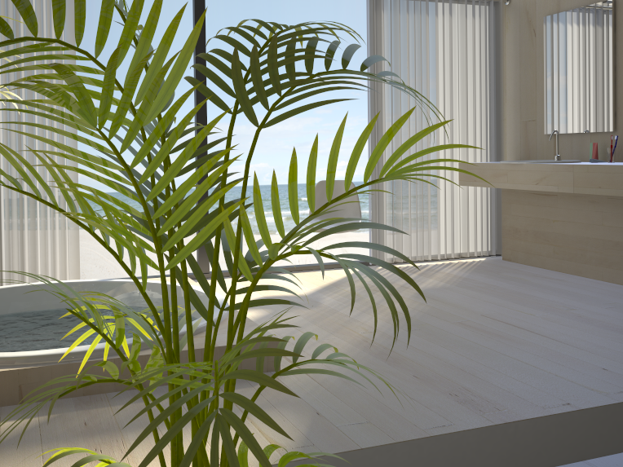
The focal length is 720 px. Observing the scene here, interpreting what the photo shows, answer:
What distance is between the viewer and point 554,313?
392cm

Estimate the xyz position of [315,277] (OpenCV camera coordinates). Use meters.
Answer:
(0.03, 0.30, 5.06)

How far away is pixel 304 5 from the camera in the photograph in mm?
15252

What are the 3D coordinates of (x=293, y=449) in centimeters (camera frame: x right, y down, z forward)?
(-6, 63, 218)

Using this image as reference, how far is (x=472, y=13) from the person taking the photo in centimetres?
554

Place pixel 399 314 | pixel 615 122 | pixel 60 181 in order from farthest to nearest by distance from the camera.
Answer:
pixel 615 122, pixel 399 314, pixel 60 181

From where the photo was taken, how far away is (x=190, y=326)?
1.30 metres

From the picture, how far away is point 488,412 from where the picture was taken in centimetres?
247

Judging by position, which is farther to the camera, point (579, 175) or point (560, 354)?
point (579, 175)

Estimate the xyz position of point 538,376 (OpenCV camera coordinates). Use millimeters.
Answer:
(865, 543, 2849)

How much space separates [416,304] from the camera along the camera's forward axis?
4.16m

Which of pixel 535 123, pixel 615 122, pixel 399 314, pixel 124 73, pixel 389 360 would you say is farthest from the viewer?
pixel 124 73

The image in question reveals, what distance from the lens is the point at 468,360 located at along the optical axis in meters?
3.07

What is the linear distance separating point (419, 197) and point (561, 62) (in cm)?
141

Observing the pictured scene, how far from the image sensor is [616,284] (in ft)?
15.5

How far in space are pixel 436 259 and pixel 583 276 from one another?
115 centimetres

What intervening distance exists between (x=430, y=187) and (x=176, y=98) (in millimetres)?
10427

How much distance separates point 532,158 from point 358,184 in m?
10.3

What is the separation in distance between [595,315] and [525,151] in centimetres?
207

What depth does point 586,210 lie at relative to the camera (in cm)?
491

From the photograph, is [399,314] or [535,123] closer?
[399,314]

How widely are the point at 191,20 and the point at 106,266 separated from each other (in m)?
5.42

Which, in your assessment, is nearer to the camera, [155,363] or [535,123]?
[155,363]
